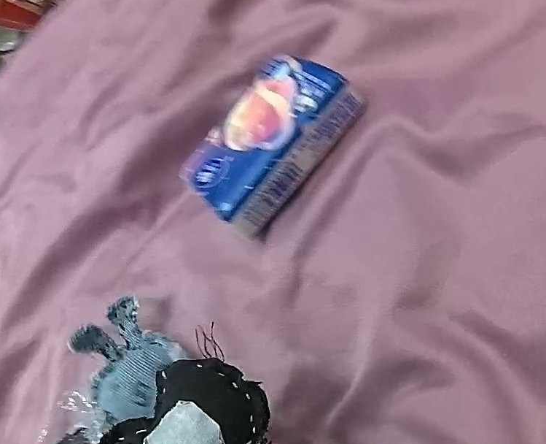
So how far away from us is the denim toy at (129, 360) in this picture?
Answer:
Looks like 21.5 cm.
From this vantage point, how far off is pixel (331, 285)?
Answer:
It's 18.8 cm away.
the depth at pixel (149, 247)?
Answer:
Approximately 26.1 cm.
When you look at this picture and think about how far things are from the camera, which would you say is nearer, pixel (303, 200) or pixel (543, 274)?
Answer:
It's pixel (543, 274).
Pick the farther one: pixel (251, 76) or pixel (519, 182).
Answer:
Pixel (251, 76) is farther.
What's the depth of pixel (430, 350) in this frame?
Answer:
Looks like 15.8 cm.
